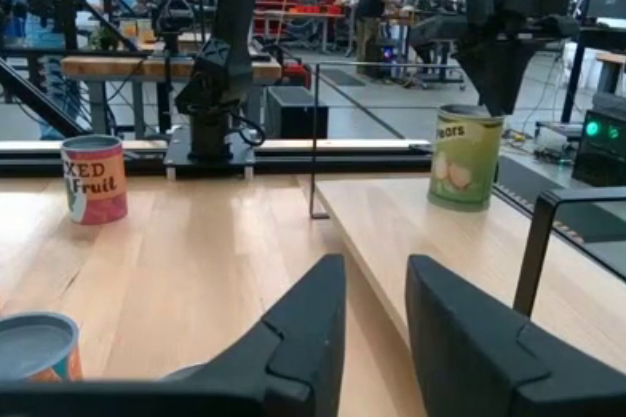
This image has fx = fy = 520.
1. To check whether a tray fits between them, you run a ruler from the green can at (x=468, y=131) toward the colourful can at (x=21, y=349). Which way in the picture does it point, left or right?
left
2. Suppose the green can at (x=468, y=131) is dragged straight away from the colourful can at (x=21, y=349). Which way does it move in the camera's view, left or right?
right
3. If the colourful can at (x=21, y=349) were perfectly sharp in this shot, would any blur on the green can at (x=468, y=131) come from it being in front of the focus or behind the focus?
behind the focus
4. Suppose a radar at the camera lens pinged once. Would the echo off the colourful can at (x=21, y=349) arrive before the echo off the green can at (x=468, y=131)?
yes
